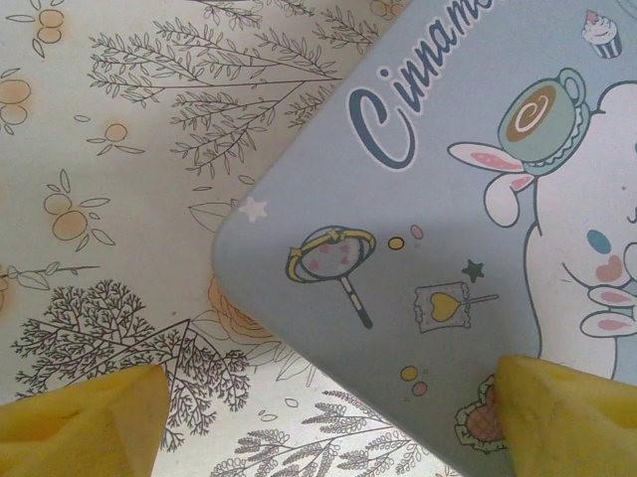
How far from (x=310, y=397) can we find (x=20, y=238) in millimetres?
129

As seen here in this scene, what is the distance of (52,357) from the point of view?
14.2 centimetres

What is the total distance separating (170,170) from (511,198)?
0.427 ft

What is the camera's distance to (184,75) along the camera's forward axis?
0.17 meters

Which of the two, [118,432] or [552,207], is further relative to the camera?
[552,207]

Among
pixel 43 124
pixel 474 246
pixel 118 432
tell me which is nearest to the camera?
pixel 118 432

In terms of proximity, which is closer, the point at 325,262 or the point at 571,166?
the point at 325,262

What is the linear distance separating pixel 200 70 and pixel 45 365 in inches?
5.33

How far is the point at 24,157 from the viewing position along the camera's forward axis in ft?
0.50

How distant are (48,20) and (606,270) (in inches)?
9.05

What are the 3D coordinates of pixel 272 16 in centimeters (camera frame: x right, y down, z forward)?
(-2.4, -10.7, 18.5)

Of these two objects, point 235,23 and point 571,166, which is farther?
point 235,23

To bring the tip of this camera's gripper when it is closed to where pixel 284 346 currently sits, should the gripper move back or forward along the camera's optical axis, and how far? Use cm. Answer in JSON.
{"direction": "forward", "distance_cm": 6.4}

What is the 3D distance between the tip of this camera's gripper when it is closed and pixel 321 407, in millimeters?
71

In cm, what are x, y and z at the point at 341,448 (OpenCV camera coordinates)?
(0.8, 8.4, 15.4)

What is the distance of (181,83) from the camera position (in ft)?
0.56

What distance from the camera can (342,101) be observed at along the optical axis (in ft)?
0.32

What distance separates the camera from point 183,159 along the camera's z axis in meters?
0.16

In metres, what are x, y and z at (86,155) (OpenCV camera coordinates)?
(-0.097, -0.034, 0.157)

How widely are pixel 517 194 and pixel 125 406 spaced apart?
106mm

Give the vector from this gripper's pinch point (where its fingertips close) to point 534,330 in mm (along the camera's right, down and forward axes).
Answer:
(52, -11, 4)

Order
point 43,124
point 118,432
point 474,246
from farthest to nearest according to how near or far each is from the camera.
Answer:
point 43,124, point 474,246, point 118,432

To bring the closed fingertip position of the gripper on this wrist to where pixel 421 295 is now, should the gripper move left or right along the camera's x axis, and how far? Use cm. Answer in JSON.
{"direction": "right", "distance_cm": 2.2}

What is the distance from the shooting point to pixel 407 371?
8.9cm

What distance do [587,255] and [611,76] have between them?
0.194 ft

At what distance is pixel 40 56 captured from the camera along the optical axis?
0.16 meters

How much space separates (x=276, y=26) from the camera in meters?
0.18
